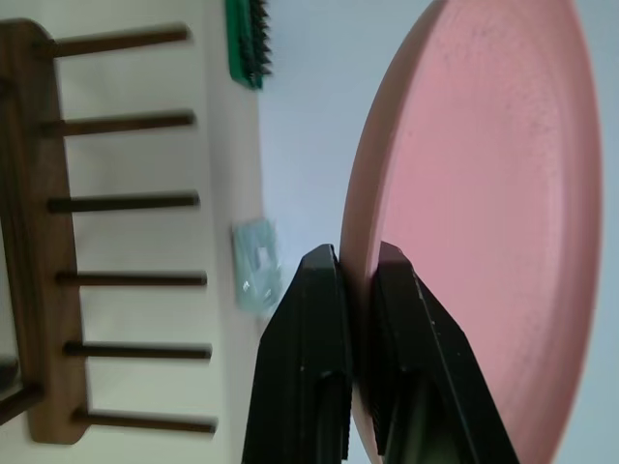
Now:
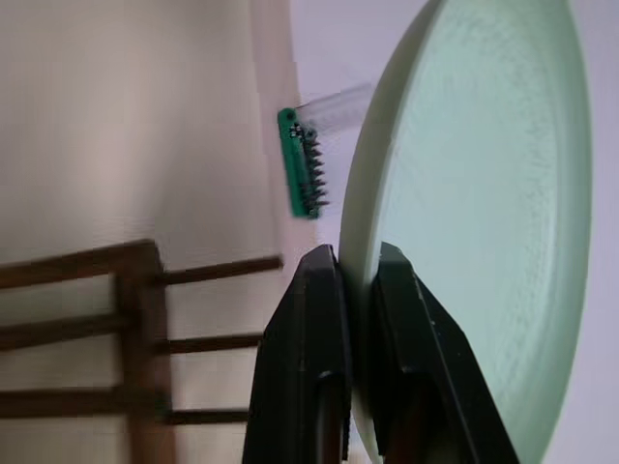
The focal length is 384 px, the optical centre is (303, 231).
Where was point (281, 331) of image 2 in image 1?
on the gripper
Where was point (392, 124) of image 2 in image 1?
moved
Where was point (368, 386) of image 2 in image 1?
on the gripper
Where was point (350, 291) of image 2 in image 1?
on the gripper
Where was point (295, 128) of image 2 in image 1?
out of view
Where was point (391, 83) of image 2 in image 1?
on the gripper
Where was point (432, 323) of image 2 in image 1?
on the gripper
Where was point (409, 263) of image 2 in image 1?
on the gripper
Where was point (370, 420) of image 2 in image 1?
on the gripper
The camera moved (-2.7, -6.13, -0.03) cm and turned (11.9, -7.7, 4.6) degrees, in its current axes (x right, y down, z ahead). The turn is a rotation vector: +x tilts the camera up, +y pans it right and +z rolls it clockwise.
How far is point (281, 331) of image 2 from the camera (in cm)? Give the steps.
In image 1: it moves with the camera, so can't triangulate
Depth ≈ 6.7 cm
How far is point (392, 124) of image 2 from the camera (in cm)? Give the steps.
In image 1: it moved, so can't triangulate
Depth ≈ 7.5 cm
